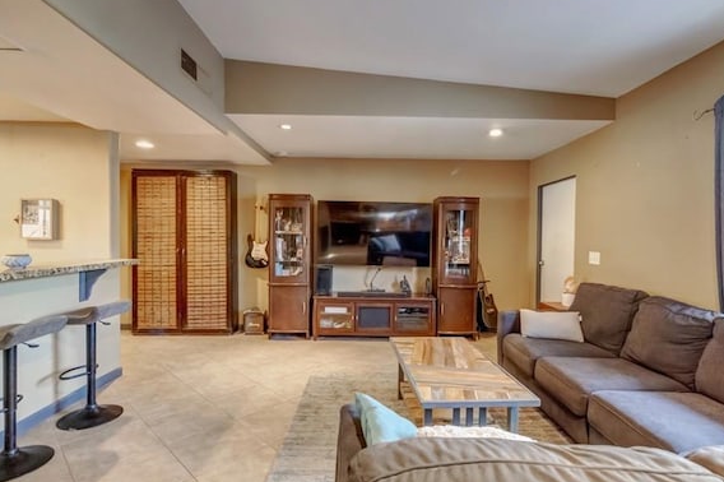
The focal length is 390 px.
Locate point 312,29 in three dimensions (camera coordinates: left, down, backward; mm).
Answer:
(328, -1416, -2679)

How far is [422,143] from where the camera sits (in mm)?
4383

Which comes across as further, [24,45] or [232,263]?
[232,263]

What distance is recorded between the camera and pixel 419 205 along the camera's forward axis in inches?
200

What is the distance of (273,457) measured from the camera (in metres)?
2.27

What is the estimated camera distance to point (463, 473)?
0.67m

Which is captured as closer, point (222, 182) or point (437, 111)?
point (437, 111)

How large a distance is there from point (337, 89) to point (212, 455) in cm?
283

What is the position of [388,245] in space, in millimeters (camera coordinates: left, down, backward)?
(-339, 59, -5086)

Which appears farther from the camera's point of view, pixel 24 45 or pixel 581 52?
pixel 581 52

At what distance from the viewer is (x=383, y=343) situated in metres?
4.73

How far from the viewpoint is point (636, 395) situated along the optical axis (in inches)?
80.4

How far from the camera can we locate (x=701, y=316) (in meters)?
2.30

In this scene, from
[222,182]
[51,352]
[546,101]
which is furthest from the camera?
[222,182]

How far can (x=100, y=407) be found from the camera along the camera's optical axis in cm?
288

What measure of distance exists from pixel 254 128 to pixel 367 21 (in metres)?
1.76

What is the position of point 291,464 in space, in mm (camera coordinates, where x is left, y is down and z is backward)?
(393, 1245, -2181)

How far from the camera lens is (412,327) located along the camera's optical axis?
4895 mm

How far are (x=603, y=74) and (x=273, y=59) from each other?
259 cm

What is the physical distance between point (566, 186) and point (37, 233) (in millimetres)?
5279

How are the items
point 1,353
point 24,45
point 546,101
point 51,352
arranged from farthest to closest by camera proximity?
1. point 546,101
2. point 51,352
3. point 1,353
4. point 24,45

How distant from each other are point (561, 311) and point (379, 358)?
182cm

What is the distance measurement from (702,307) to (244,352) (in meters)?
4.01
